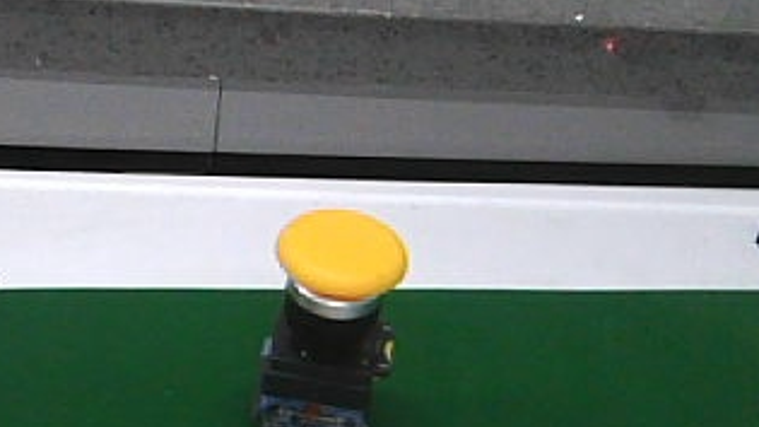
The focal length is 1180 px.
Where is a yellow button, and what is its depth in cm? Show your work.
Pixel: (345, 256)
Edge pixels: (278, 255), (406, 255)
Span in the image = 406 − 278 = 128 px
Physical span ≈ 3.7 cm
Distance = focal length × physical span / span in the image = 1180 × 3.7 / 128 = 34.1 cm
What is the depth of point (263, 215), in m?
0.591
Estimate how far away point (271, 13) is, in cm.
55.2
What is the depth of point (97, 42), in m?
0.556
